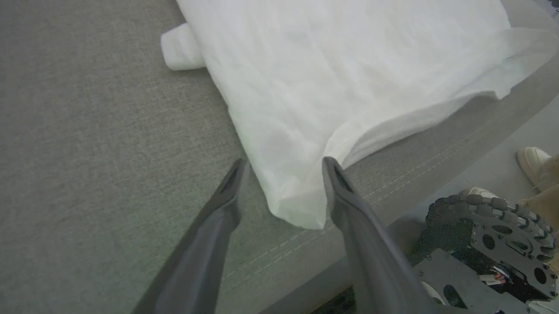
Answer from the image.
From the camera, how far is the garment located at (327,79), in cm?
Depth: 15.1 centimeters.
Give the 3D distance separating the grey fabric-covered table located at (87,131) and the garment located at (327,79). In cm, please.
I get 15.0 centimeters.
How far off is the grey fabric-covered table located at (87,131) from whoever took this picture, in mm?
It's roughly 114 millimeters from the lens.
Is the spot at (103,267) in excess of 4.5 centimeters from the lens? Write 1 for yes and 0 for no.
1
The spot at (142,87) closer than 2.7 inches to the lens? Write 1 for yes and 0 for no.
0
